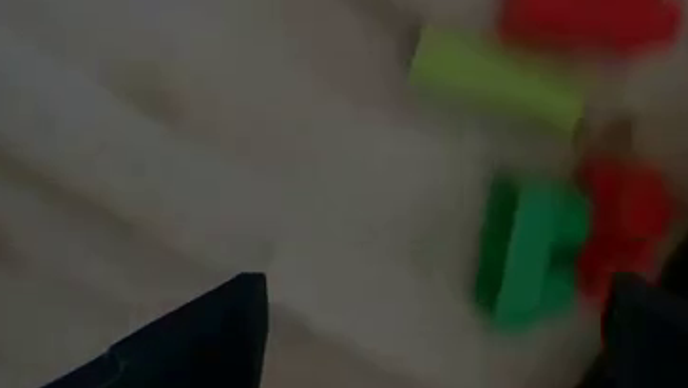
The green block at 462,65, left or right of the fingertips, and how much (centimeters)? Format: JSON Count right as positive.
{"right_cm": 2.3}
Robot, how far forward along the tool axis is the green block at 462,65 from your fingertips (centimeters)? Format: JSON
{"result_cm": 15.3}
